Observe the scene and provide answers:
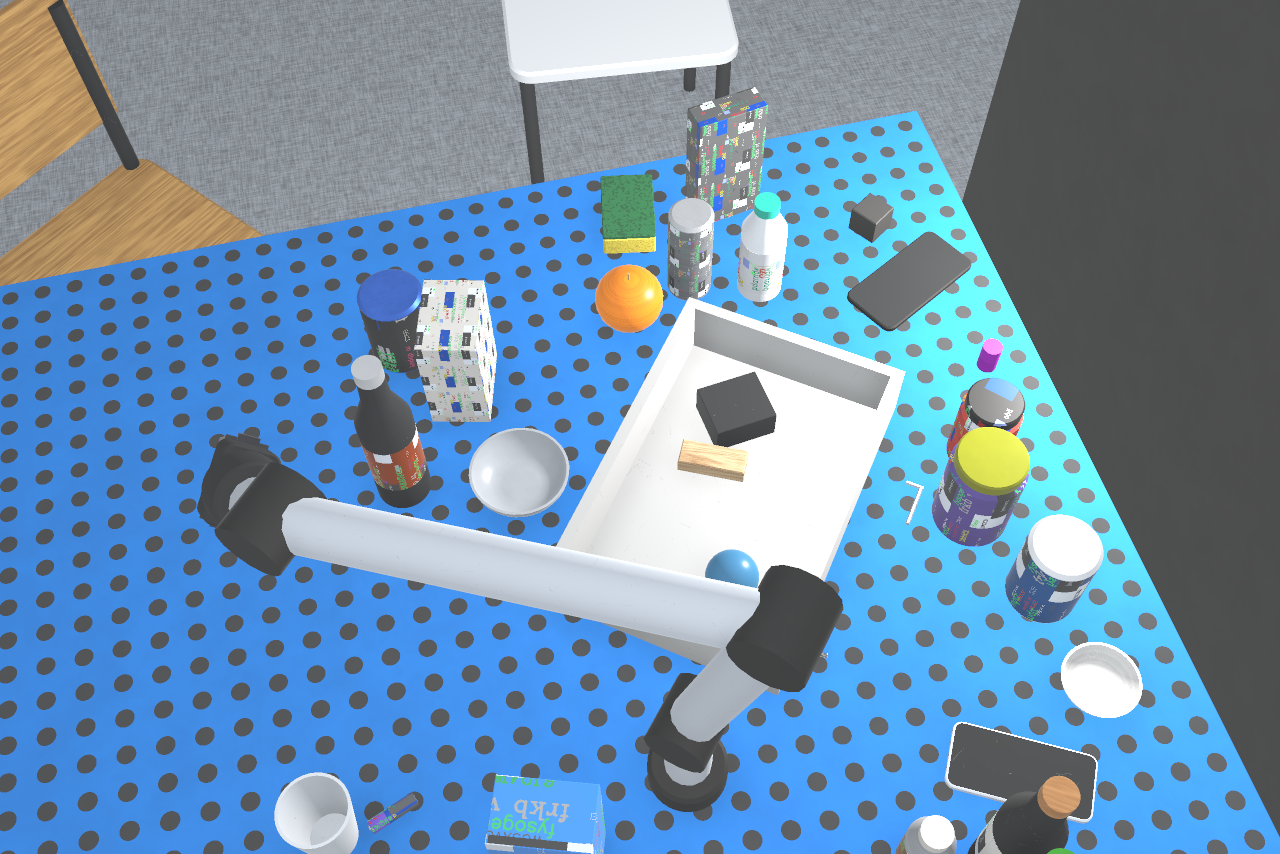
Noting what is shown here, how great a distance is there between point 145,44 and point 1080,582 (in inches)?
107.15

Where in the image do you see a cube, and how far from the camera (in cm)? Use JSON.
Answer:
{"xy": [871, 217], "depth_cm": 163.1}

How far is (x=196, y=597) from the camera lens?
1409 mm

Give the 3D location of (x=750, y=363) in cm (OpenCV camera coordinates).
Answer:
(13.0, -7.5, 155.4)

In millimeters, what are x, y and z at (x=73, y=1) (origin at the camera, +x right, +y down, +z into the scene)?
(-1406, -1056, 3278)

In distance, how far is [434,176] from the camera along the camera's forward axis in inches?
116.40

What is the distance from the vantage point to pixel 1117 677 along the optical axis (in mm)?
1344

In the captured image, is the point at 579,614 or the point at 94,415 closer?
the point at 579,614

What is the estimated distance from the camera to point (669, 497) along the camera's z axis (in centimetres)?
146.4

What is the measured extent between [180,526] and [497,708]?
1.372ft

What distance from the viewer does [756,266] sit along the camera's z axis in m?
1.555

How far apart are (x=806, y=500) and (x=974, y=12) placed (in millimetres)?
2167

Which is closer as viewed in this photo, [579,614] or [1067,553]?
[579,614]

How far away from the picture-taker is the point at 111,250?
88.88 inches

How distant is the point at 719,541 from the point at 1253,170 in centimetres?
64.8

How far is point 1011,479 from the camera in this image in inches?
52.35

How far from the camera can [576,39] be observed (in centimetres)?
252.2

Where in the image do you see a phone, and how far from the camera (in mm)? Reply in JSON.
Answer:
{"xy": [909, 281], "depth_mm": 1615}

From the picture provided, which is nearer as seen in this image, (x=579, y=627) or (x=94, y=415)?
(x=579, y=627)
